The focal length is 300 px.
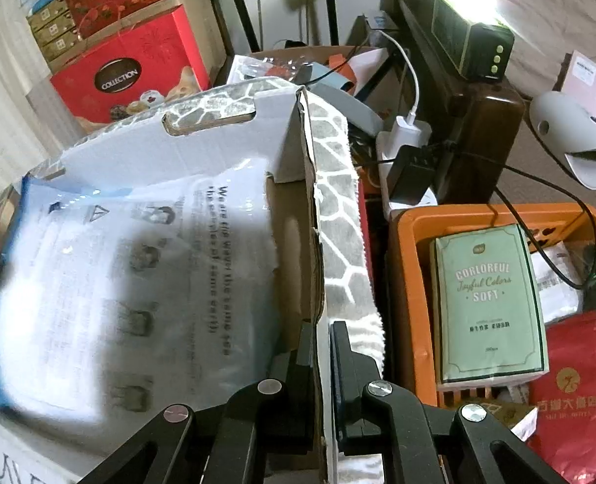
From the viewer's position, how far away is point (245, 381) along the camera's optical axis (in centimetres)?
11.8

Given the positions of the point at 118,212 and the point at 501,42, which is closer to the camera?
the point at 118,212

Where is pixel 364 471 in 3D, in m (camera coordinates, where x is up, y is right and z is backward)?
(-0.103, 0.028, -0.105)

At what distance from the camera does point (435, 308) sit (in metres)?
0.213

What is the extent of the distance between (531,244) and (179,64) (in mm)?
650

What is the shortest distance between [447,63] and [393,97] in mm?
202

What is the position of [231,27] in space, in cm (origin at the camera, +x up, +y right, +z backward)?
(66.6, -21.9, -75.7)

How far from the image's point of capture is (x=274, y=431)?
66 mm

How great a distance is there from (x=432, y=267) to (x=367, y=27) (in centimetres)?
77.3

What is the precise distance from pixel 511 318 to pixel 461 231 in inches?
3.78

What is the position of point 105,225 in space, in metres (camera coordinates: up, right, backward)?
(0.011, -0.123, -0.166)

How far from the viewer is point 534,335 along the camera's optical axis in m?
0.158

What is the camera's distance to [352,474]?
0.103 metres

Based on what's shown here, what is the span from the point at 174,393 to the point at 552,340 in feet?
0.948

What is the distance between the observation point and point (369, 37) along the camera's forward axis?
2.121 ft

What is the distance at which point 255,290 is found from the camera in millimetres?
139

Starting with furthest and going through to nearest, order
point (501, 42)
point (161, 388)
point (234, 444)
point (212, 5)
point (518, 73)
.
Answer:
point (212, 5), point (518, 73), point (501, 42), point (161, 388), point (234, 444)

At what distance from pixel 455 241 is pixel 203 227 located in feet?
0.643

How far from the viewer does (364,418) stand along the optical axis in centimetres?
6.8

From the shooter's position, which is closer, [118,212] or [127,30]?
[118,212]

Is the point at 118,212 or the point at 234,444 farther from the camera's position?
the point at 118,212

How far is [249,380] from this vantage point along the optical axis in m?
0.118

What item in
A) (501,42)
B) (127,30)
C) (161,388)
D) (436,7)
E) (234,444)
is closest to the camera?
(234,444)
